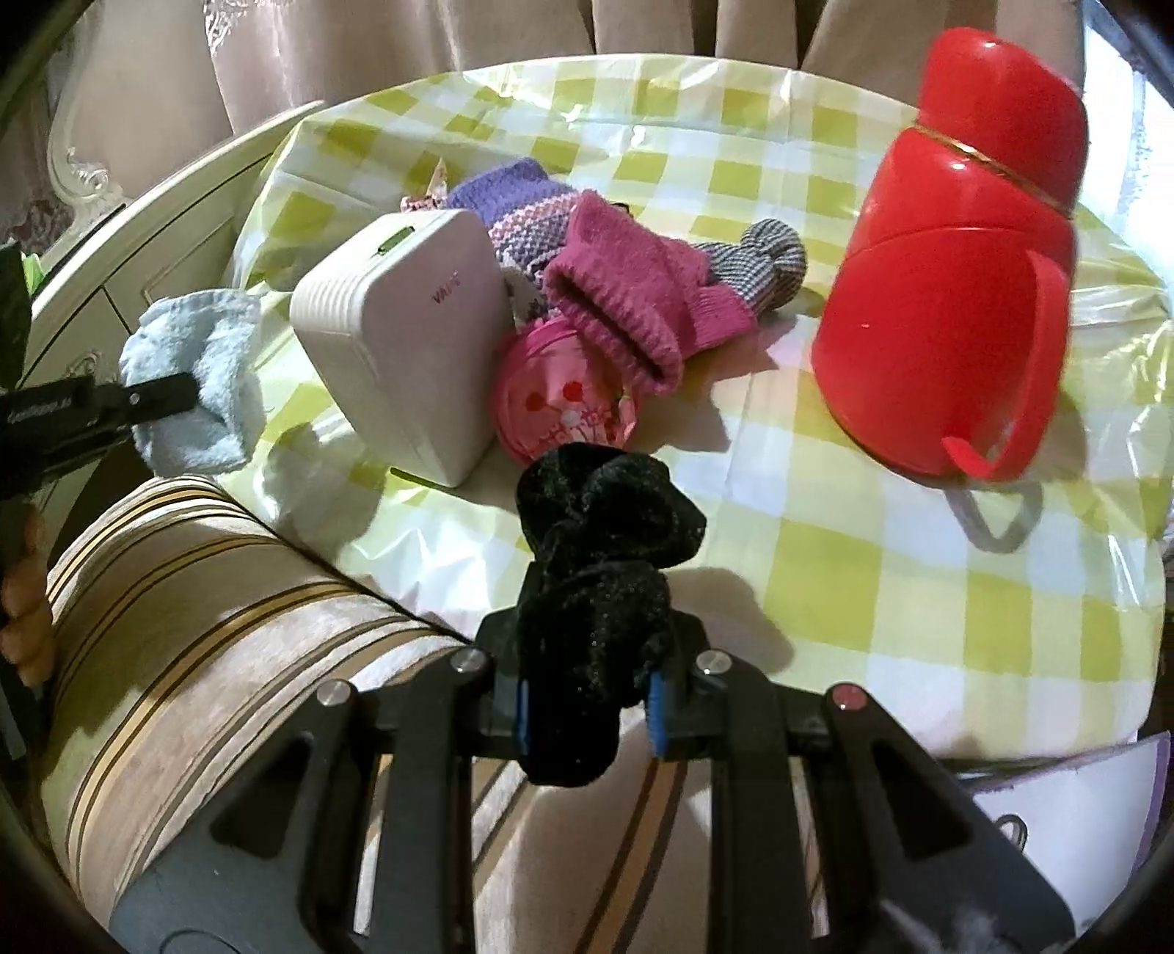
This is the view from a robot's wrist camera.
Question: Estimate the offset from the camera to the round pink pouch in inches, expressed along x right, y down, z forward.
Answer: (-0.4, -0.9, 7.7)

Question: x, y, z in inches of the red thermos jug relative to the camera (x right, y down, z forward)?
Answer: (5.8, -3.0, 5.0)

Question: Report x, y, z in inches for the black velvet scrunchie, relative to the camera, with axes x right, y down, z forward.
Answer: (0.0, 0.8, 4.2)

